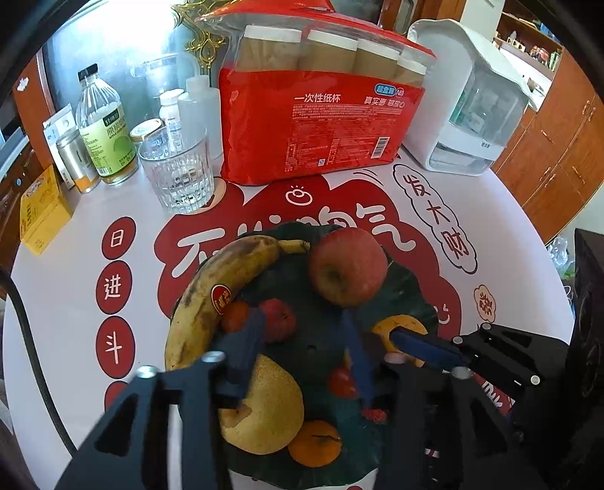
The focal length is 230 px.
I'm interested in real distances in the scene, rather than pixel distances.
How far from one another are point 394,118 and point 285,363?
323 millimetres

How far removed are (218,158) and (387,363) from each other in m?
0.322

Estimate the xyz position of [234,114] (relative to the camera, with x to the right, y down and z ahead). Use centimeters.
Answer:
(-6.5, -14.0, 19.2)

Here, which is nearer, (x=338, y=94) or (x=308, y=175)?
(x=338, y=94)

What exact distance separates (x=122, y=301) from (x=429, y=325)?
308 millimetres

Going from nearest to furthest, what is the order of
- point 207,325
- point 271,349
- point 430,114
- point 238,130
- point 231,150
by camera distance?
point 207,325 < point 271,349 < point 238,130 < point 231,150 < point 430,114

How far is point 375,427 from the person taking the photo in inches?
5.95

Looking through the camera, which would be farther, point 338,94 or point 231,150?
point 231,150

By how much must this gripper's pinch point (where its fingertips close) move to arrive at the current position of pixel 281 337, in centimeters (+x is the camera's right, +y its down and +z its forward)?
(-1.5, 2.8, 4.0)

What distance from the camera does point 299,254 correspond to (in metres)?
0.214

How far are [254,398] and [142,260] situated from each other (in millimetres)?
193

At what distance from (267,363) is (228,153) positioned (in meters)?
0.221

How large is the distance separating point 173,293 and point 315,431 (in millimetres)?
176

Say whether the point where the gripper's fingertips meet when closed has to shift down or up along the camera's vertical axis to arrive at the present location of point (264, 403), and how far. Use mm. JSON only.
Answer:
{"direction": "down", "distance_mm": 51}

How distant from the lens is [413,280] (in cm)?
21.3

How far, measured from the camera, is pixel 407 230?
28.2 centimetres

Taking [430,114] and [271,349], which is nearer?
[271,349]

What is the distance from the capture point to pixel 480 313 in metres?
0.231

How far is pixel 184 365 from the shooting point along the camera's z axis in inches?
5.10

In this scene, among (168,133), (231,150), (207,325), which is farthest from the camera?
(168,133)

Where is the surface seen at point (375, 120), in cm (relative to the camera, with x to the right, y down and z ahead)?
(9.7, -17.5, 25.1)

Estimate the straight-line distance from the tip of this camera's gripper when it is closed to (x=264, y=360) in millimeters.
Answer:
41

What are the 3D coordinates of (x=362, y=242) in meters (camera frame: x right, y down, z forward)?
(0.050, -0.010, 0.180)

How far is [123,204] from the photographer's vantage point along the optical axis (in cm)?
24.8

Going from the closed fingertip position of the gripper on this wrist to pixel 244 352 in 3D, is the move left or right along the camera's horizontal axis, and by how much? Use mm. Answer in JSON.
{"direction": "left", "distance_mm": 21}

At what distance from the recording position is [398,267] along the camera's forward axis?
219mm

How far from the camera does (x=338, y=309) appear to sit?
0.206 m
